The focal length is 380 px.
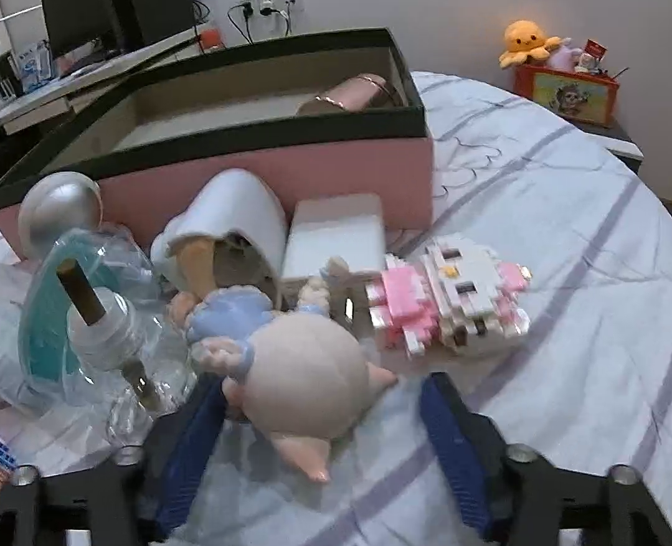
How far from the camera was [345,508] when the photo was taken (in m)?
0.093

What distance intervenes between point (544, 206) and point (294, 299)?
138 millimetres

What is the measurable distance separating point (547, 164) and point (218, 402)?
223 mm

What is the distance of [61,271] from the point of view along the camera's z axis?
79mm

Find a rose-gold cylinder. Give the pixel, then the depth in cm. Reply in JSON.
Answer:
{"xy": [352, 96], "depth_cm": 20.5}

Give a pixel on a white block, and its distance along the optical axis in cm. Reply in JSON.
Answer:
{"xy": [334, 237], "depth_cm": 15.0}

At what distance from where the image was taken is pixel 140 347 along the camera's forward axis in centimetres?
10.1

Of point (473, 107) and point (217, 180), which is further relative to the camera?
point (473, 107)

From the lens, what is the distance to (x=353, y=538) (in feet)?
0.284

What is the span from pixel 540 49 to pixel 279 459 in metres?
1.213

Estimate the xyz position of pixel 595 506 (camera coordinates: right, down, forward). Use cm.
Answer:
(5.5, 4.8, 5.6)

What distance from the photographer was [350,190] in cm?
17.2

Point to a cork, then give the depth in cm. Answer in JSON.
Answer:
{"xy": [76, 289], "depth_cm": 8.2}

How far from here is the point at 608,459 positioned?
3.43 inches

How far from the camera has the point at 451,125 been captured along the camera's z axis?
0.254 m

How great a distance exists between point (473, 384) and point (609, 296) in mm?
77

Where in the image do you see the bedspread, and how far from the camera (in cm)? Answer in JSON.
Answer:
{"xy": [578, 325], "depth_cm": 12.6}

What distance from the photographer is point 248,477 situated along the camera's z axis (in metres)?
0.103

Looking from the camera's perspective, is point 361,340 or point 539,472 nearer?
point 539,472

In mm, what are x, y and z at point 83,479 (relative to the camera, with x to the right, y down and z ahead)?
(-55, 45, 61)

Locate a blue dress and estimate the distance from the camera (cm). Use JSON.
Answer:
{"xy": [231, 315], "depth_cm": 12.1}

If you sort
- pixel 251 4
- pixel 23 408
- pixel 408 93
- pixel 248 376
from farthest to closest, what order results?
pixel 251 4
pixel 408 93
pixel 23 408
pixel 248 376
